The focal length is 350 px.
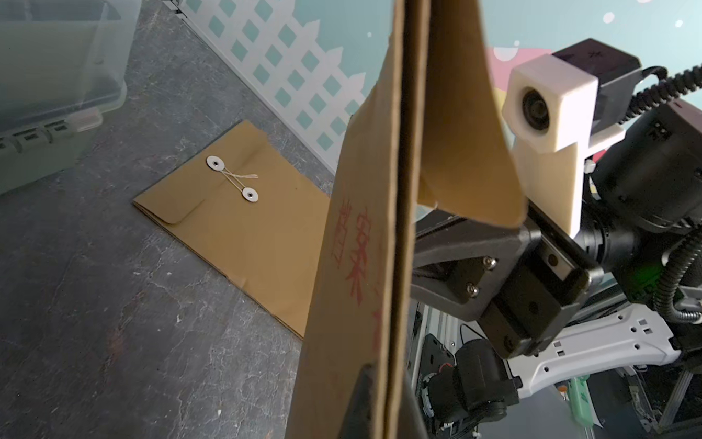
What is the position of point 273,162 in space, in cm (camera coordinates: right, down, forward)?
(-12.6, -9.1, 59.3)

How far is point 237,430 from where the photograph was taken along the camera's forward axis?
1.227ft

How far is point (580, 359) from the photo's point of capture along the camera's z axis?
40.8cm

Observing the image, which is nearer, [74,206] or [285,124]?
[74,206]

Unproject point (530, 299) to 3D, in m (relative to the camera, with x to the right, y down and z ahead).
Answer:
(0.103, 0.042, 0.198)

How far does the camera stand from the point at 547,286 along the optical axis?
0.188 m

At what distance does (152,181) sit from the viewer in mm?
453

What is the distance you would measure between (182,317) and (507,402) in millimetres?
389

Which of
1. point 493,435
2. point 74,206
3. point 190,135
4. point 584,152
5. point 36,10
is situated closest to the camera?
point 584,152

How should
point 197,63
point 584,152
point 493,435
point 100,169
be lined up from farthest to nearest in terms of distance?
point 197,63, point 493,435, point 100,169, point 584,152

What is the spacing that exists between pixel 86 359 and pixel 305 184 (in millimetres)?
361

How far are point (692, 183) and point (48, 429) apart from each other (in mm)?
462

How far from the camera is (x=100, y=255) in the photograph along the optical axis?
380mm

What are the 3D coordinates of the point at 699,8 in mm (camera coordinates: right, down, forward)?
(527, -298, 460)

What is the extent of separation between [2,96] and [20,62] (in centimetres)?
2.6

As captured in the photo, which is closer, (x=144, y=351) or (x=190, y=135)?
(x=144, y=351)

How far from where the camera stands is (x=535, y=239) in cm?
18.6

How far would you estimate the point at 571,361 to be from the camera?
0.412m

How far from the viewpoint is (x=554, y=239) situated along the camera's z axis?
18.7 cm

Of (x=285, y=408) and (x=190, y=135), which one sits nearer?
(x=285, y=408)

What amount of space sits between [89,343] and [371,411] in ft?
1.177

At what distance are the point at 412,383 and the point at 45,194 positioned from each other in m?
0.487

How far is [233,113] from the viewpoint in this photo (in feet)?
1.964
